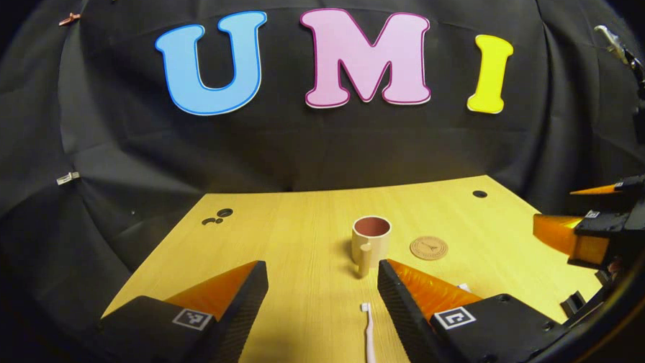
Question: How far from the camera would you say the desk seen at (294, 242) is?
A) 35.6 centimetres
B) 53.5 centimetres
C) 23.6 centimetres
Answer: B)

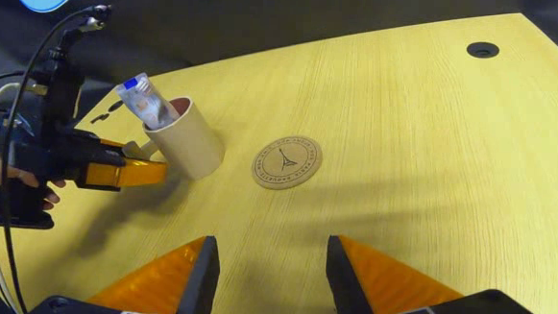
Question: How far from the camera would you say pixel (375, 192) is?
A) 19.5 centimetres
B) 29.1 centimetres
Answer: B)

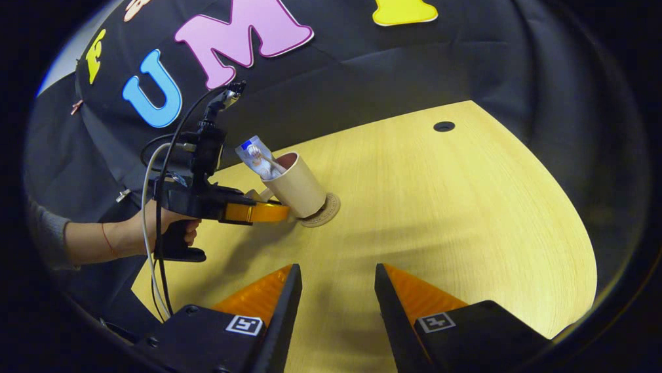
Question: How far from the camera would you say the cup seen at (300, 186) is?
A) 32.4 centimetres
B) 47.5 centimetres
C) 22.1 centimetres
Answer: A)

